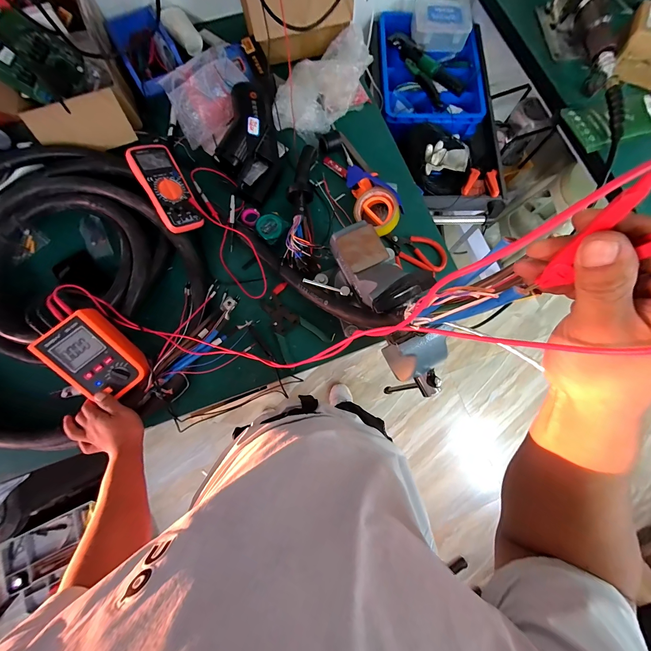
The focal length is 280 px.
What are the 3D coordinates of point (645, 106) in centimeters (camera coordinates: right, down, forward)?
(79.6, -54.3, 69.4)

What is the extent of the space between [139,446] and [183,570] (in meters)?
0.356

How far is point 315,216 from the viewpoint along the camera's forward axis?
64.7 centimetres

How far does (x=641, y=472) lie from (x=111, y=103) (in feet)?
8.068

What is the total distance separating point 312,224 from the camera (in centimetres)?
64.6

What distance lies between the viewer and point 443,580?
7.85 inches

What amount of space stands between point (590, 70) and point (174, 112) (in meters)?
1.041

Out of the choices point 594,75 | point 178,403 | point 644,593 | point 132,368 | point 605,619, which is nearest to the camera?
point 605,619

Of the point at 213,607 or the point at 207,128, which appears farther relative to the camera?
the point at 207,128

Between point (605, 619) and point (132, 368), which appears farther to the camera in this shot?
point (132, 368)

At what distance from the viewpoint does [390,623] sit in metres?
0.161

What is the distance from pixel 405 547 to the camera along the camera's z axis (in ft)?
0.721

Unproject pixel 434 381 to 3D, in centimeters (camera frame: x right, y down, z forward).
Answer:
(18.7, 9.7, 47.9)

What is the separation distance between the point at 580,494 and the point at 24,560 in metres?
1.758

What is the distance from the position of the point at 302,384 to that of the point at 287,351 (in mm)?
839

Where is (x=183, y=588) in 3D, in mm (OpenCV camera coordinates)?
(-94, 174, 184)

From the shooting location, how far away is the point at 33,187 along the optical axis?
1.941 feet

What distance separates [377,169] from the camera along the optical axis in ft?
2.318

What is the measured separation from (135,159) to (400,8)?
1002 mm

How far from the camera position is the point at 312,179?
2.210ft

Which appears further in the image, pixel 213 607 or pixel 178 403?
pixel 178 403

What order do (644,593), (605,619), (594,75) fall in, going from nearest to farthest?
1. (605,619)
2. (594,75)
3. (644,593)

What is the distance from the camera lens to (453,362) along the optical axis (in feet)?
4.718
